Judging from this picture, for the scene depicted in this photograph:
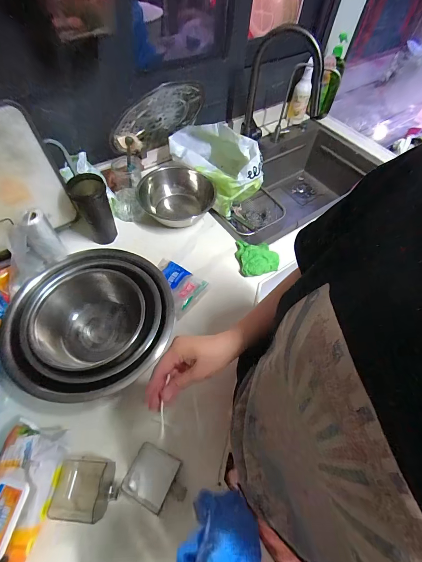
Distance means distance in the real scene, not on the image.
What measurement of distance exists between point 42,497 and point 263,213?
0.869m

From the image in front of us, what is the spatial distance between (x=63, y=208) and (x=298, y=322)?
67.7 cm

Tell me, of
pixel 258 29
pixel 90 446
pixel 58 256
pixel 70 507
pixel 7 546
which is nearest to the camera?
pixel 7 546

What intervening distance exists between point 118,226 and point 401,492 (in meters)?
0.778

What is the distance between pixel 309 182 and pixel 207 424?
43.79 inches

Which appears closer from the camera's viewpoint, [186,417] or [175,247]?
[186,417]

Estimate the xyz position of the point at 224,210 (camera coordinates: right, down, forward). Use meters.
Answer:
(0.042, -0.219, 0.839)

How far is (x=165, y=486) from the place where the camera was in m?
0.460

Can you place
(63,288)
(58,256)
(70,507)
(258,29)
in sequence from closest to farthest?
(70,507) → (63,288) → (58,256) → (258,29)

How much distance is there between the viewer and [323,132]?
114.1cm

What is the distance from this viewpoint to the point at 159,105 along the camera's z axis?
2.356 feet

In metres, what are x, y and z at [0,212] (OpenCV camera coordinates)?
(-0.478, -0.155, 0.621)

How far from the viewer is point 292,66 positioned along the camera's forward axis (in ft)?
3.321

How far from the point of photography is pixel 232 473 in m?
0.494

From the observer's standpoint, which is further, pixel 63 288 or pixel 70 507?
pixel 63 288

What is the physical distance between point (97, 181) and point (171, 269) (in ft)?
0.916

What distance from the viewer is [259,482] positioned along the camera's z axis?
368mm

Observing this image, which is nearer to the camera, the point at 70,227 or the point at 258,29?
the point at 70,227

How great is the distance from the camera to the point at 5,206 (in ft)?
2.005

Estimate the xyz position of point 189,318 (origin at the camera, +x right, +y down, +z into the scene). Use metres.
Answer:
(-0.051, 0.093, 0.678)

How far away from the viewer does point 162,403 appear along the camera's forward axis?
1.261ft

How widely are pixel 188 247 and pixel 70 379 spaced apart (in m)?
0.432

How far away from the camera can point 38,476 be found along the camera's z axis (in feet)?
1.500
